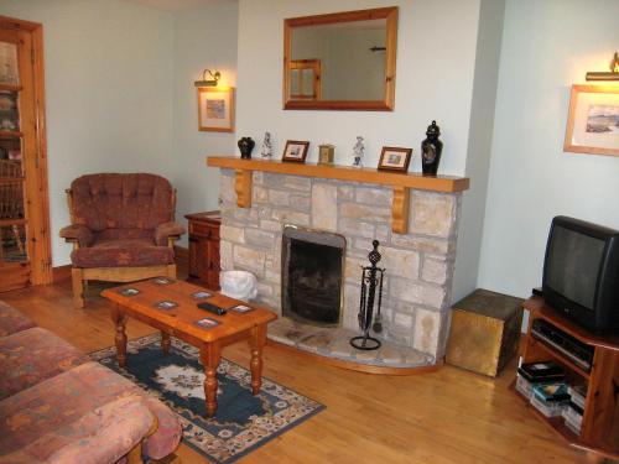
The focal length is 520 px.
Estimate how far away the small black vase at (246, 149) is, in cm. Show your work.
Opposite edges: (246, 136), (246, 159)
Actual span: about 17.4 cm
Apparent span = 159 - 136 = 23 px
Depth = focal length * actual span / apparent span = 520 * 17.4 / 23 = 393.4 cm
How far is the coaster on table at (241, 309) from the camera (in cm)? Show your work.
Opposite edges: (231, 308), (252, 308)
Actual span: about 12.2 cm
Apparent span = 252 - 231 = 21 px
Depth = focal length * actual span / apparent span = 520 * 12.2 / 21 = 302.1 cm
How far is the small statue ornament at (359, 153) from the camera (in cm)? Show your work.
Opposite edges: (359, 135), (358, 166)
Actual span: about 20.3 cm
Apparent span = sqrt((359 - 358)^2 + (166 - 135)^2) = 31 px
Depth = focal length * actual span / apparent span = 520 * 20.3 / 31 = 340.5 cm
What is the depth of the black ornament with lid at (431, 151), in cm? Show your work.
Opposite edges: (432, 121), (431, 176)
Actual span: about 33.0 cm
Apparent span = sqrt((432 - 431)^2 + (176 - 121)^2) = 55 px
Depth = focal length * actual span / apparent span = 520 * 33.0 / 55 = 312.0 cm
